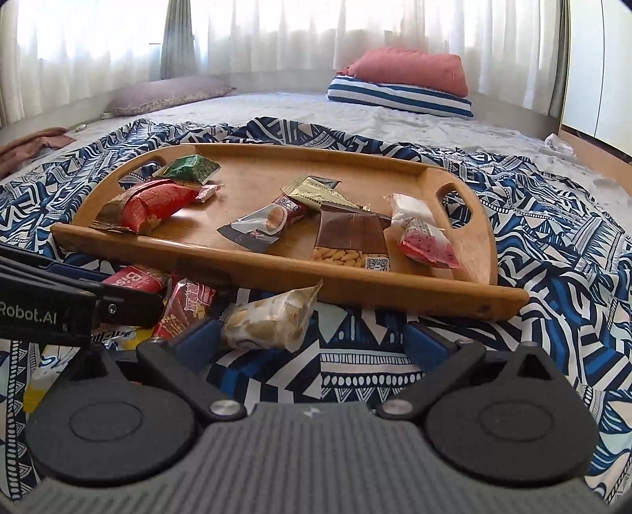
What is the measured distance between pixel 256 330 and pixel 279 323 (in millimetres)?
11

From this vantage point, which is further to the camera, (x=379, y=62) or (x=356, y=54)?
(x=356, y=54)

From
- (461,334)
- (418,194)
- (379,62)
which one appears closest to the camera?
(461,334)

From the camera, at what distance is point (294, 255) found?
0.20 metres

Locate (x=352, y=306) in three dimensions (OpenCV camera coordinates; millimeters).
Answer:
(24, 32, 172)

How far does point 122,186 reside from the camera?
26.2 centimetres

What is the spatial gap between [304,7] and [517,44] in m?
1.21

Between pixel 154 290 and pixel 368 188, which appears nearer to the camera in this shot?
pixel 154 290

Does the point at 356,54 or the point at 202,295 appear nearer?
the point at 202,295

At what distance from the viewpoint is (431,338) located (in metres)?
0.10

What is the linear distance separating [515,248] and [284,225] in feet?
0.62

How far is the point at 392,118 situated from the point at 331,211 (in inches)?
28.91

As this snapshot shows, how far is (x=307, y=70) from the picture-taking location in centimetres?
144.0

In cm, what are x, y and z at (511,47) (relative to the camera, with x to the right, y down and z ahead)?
(108.1, -111.1, 102.7)

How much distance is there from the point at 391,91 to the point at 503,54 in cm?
80.9

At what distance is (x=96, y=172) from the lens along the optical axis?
349 millimetres

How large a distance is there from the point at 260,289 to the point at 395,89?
1209 millimetres

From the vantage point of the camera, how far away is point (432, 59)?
1.05 m

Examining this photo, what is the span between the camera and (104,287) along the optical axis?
0.11 meters

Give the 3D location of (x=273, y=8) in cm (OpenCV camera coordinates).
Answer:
(-22.0, -139.2, 125.2)

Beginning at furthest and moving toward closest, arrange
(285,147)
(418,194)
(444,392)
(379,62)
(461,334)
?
(379,62) > (285,147) > (418,194) > (461,334) > (444,392)

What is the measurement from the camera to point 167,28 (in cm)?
122.3

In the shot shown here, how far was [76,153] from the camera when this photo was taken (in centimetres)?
41.0
